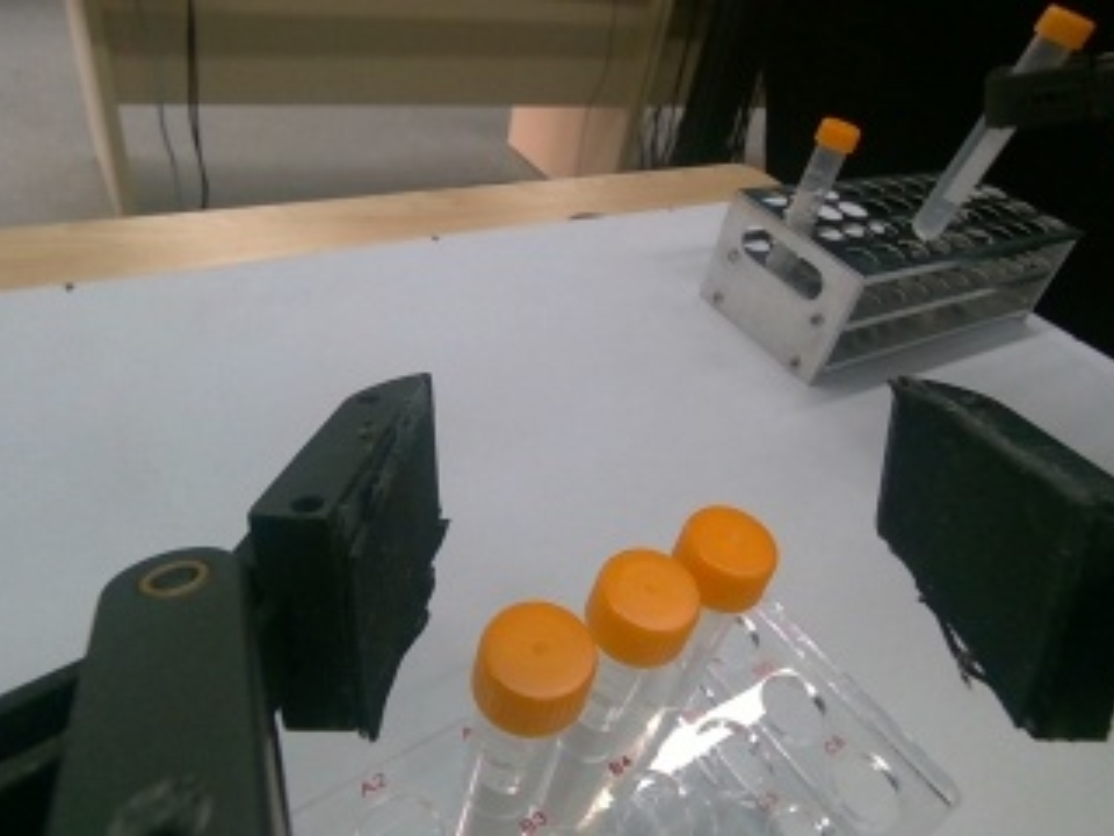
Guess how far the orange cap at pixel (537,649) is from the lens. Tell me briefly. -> Depth: 13.1cm.
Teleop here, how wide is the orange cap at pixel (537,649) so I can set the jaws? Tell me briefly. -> About 2.0cm across.
